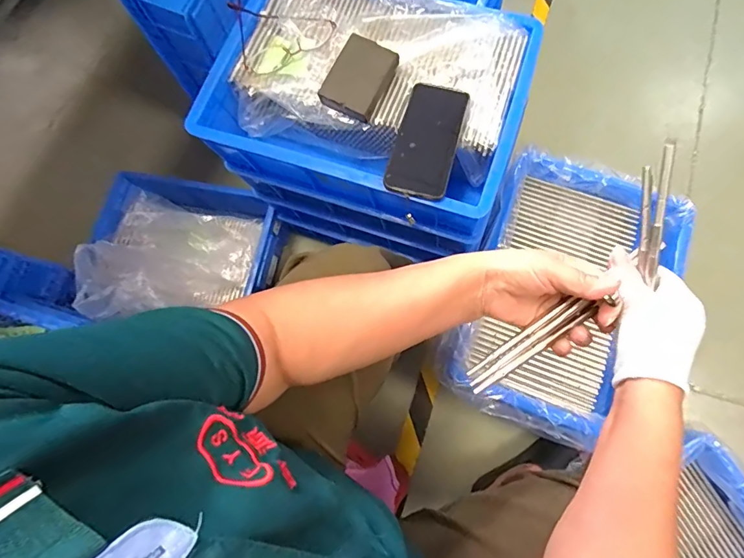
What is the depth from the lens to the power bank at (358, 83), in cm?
56.7
